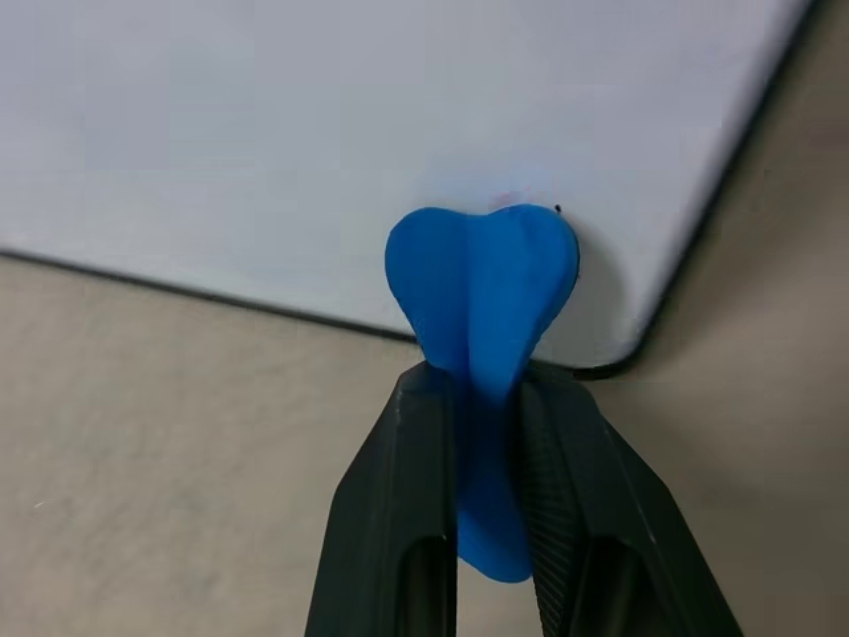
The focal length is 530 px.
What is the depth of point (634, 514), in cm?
6.2
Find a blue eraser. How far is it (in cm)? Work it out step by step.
Location: (480, 285)
Edge pixels: (482, 215), (482, 572)
Size in pixels = 572 - 215 = 357 px
Actual size ≈ 6.4 cm
Distance from the camera = focal length · actual size / size in pixels = 530 · 6.4 / 357 = 9.5 cm
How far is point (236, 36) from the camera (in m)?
0.087
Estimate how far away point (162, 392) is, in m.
0.143
